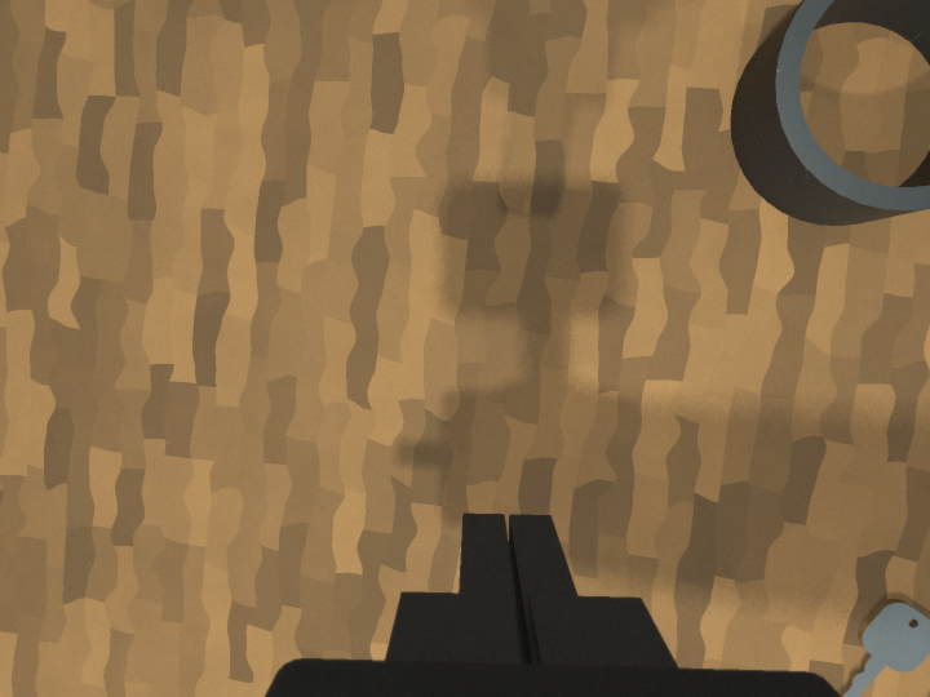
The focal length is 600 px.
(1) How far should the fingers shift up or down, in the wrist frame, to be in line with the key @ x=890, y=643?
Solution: That's 89 mm down, gripper frame.
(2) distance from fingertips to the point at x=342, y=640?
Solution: Distance is 177 mm.
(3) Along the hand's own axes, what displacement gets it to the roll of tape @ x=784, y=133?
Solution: Travel 101 mm right, 123 mm up and 60 mm forward.
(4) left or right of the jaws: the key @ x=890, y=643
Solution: Right.
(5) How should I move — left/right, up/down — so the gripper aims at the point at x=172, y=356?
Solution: 157 mm left and 35 mm up, roughly.
